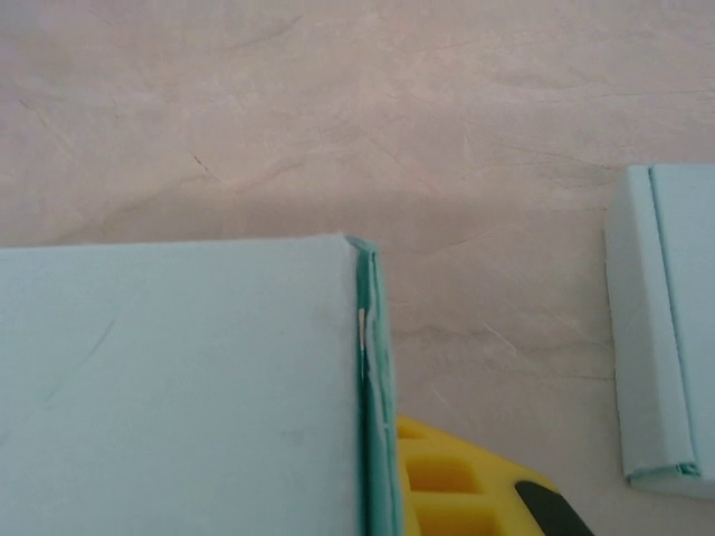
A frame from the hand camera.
> So which is further, pixel (651,281) or pixel (226,83)?
In terms of distance to the camera, between pixel (651,281) and pixel (226,83) the larger belongs to pixel (226,83).
> Which is nearer in depth, pixel (551,289) or pixel (484,69)?
Between pixel (484,69) and pixel (551,289), the nearer to the camera turns out to be pixel (551,289).
> From this vantage point, how far off is pixel (366,69) (cm)?
The depth of pixel (366,69) is 27 cm.
> What's the range from the camera to pixel (28,113) (cm)?
The estimated depth of pixel (28,113) from the camera is 33 cm.
